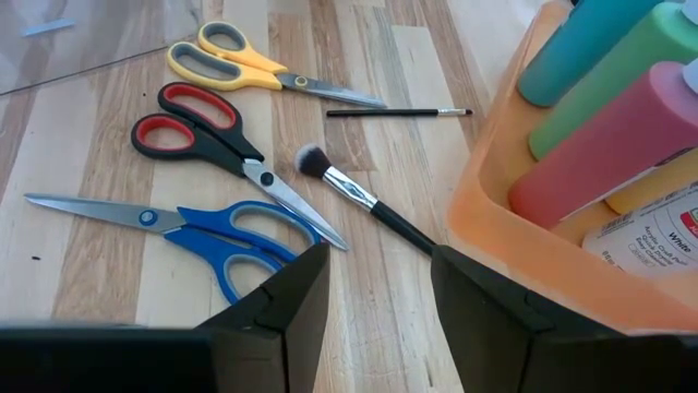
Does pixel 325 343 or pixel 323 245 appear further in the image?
pixel 325 343

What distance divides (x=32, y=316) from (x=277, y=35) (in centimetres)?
29.5

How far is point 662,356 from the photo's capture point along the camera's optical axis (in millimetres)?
36

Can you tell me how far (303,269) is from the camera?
8.5cm

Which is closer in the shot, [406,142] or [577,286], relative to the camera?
[577,286]

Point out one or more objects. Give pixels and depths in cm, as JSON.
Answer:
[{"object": "fine brush", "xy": [398, 112], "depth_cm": 32.6}, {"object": "blue scissors", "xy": [207, 230], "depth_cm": 24.4}, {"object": "fluffy-tipped brush", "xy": [360, 202], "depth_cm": 27.4}]

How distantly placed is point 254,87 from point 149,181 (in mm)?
120

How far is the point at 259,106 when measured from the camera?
12.07 inches

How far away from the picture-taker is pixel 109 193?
0.818ft

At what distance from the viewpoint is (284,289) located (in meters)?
0.074

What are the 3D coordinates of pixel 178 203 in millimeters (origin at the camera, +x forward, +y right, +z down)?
(255, -124, 3)

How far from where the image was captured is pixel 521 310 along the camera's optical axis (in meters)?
0.065

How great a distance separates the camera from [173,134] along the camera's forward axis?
0.910 ft

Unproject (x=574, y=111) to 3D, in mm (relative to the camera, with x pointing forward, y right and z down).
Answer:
(287, 182, -71)

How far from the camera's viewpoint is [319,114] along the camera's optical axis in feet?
1.031

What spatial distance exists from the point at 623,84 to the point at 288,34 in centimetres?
28.7

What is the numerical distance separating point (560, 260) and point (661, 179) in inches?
4.01
